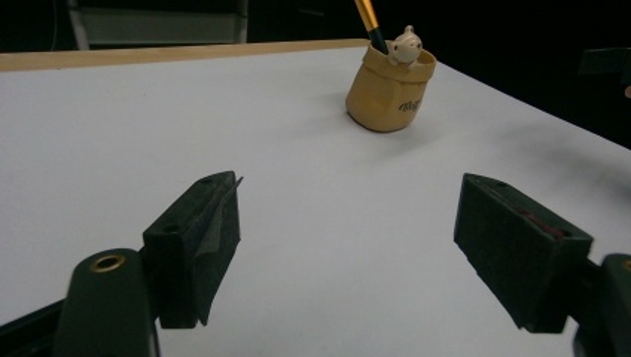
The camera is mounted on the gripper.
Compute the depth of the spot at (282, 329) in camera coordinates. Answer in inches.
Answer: 6.6
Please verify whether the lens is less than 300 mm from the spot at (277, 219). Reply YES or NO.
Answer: YES.
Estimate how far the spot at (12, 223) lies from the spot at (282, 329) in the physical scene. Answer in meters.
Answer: 0.165
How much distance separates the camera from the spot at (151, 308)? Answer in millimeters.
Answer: 56
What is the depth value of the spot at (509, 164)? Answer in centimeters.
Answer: 36.1
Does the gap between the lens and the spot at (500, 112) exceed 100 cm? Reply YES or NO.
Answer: NO.
